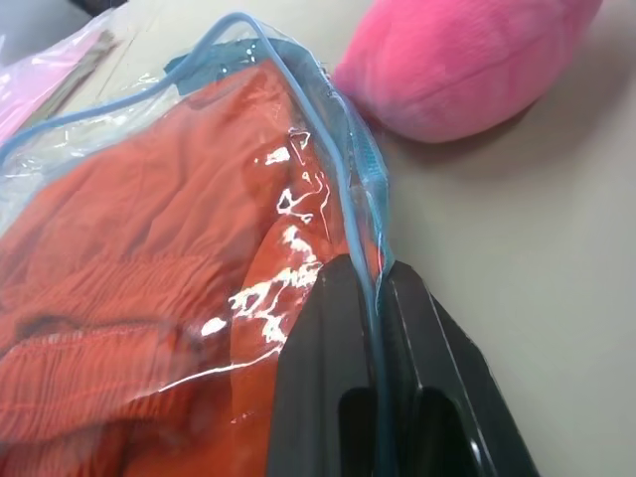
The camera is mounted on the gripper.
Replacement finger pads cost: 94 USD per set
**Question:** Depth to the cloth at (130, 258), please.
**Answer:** 5.4 inches

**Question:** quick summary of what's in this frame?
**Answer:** A dark gripper is at the blue-trimmed edge of a clear plastic bag with orange-red fabric inside, next to a pink plush item on a pale surface.

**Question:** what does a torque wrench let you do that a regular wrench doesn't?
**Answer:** It lets you tighten a fastener to a specific torque.

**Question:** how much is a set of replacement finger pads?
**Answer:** 94 USD per set

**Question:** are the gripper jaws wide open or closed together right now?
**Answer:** They're closed together, with the blue edge of the clear bag running between them.

